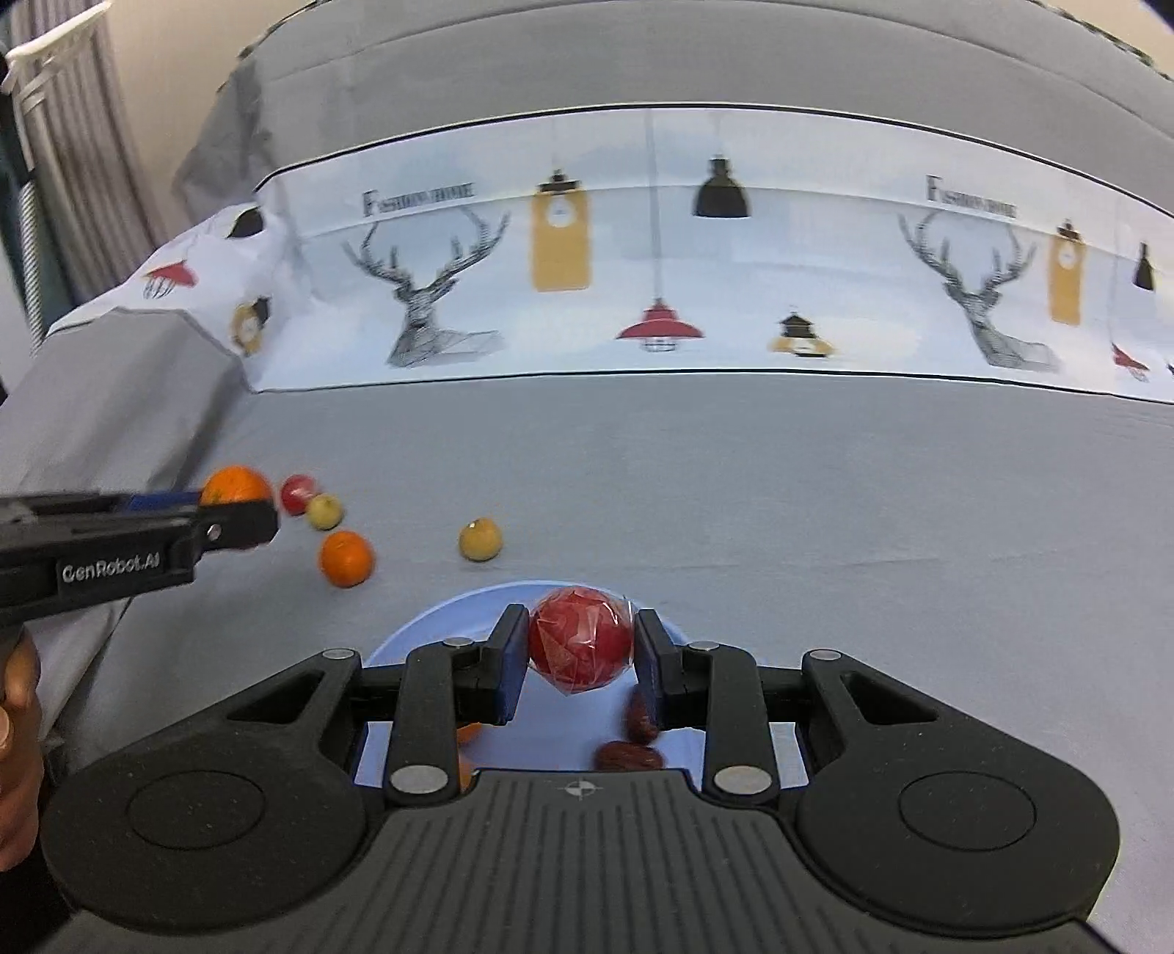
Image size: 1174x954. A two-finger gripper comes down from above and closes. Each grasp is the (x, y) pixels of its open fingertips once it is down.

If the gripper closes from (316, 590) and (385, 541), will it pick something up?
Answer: Yes

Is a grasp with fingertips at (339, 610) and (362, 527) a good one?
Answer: Yes

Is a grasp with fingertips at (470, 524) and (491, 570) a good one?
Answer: Yes

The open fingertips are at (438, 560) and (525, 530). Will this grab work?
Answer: Yes

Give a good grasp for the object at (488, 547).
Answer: [[433, 553], [529, 533]]

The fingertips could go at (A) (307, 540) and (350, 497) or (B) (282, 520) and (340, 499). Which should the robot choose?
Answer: A

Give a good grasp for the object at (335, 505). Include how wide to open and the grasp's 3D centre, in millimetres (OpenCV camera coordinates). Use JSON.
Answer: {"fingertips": [[305, 531], [351, 503]], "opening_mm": 42, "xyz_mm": [-190, 18, 378]}

